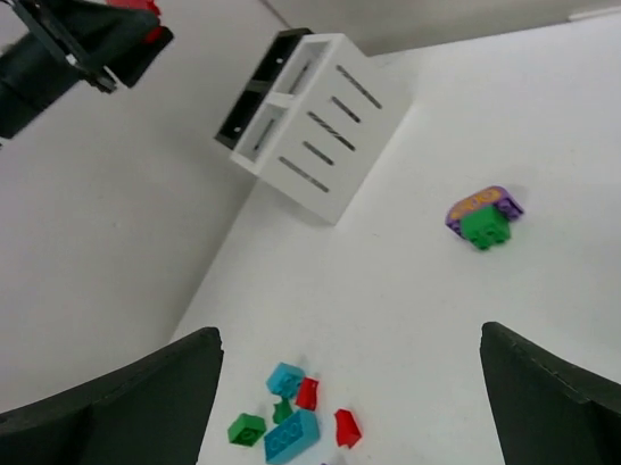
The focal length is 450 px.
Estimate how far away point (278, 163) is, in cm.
51.9
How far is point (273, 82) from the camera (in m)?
0.590
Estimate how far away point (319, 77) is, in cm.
50.6
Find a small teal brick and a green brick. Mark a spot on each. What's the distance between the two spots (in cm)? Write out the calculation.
Small teal brick: at (297, 432), depth ≈ 45.5 cm
Green brick: at (246, 431), depth ≈ 51.3 cm
Offset in the image plane ≈ 7.0 cm
Depth offset = 51.3 - 45.5 = 5.8 cm
Distance = √(offset in the image plane² + depth offset²) = √(7.0² + 5.8²) = 9.1 cm
